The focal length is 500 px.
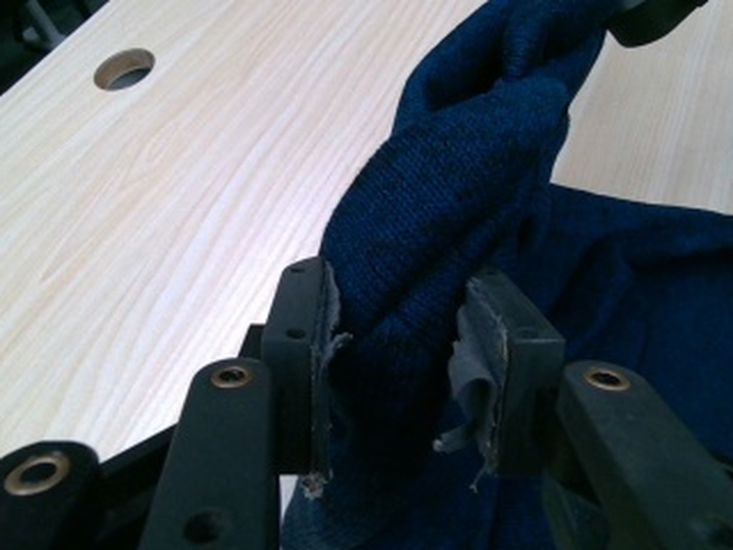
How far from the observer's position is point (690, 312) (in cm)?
22.7

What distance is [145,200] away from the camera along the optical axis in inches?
12.01

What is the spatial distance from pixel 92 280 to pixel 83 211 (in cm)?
5.7

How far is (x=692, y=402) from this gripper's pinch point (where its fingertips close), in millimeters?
167

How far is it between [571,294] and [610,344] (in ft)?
0.090

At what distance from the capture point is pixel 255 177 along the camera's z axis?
0.999ft

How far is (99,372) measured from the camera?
0.247m

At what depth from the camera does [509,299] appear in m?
0.089

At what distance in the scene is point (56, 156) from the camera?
0.336 metres

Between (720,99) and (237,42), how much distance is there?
32.7 centimetres

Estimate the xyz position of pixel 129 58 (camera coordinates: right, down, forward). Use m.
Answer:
(-0.192, -0.175, 0.392)

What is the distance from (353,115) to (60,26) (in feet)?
5.758

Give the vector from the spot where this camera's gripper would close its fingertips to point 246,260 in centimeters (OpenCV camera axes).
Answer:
(-7.2, -1.6, 15.9)

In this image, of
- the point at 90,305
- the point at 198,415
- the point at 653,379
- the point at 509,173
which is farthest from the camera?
the point at 90,305

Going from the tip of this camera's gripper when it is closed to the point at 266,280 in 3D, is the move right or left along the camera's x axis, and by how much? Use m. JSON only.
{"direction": "left", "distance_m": 0.058}

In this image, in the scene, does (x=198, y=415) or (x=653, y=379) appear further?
(x=653, y=379)

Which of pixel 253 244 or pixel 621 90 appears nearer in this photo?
pixel 253 244

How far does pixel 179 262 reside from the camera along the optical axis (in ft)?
0.909

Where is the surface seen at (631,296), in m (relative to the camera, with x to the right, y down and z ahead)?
(0.121, 0.010, 0.233)

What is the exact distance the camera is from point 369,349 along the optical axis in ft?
0.317

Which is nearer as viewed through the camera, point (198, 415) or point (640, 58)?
point (198, 415)

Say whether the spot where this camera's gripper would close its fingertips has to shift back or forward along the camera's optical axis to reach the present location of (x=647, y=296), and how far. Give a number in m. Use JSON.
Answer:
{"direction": "forward", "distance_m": 0.118}

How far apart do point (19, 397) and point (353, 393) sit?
23.0cm

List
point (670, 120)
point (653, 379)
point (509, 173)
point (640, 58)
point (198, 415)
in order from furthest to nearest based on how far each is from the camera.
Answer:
point (640, 58) > point (670, 120) > point (653, 379) > point (509, 173) > point (198, 415)

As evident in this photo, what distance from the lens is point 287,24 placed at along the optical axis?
1.259 ft

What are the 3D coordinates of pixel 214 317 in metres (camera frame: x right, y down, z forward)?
(-0.080, 0.022, 0.256)

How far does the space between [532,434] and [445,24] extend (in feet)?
1.153
